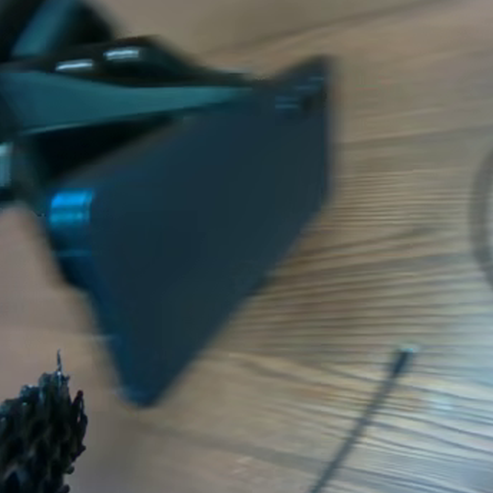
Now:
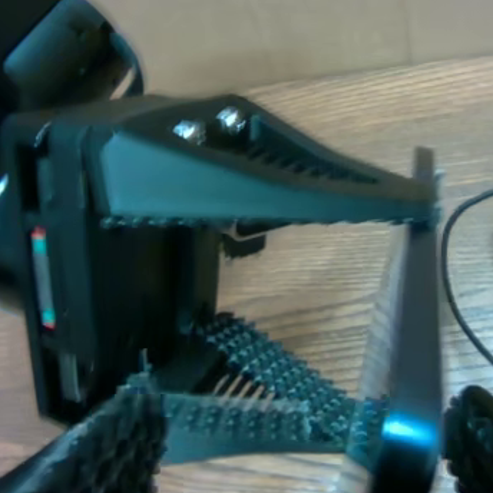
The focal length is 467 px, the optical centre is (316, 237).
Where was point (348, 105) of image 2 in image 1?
[404, 42]
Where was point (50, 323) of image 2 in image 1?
moved
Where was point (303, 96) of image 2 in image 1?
[360, 36]
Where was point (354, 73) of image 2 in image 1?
[412, 7]
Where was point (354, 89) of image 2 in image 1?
[411, 24]
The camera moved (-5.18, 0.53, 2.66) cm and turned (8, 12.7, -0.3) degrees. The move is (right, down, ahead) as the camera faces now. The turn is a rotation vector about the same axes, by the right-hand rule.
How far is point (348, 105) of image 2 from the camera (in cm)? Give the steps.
In image 1: (404, 42)
Lens distortion: small
With the camera's turn undone = (404, 42) rotated by (-8, -12.7, 0.3) degrees = (298, 118)
Disparity in x = 298 − 348 = -50 px
Pixels from centre = 298 − 316 = -18 px
Depth = (focal length × move right − pixels from centre × move ahead) / disparity = (467 × (-5.18) − (-18) × 2.66) / (-50) = (-2419.06 − (-47.88)) / (-50) = -2371.18 / (-50) = 47.4 cm
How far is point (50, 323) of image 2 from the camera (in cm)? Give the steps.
In image 1: it moved, so can't triangulate
Depth ≈ 12.2 cm
